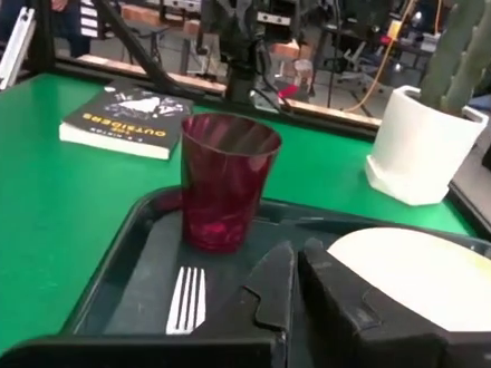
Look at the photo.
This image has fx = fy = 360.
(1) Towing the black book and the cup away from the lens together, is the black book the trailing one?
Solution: no
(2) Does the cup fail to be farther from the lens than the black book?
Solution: yes
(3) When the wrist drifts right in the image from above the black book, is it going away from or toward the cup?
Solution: toward
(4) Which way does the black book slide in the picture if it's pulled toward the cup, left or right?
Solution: right
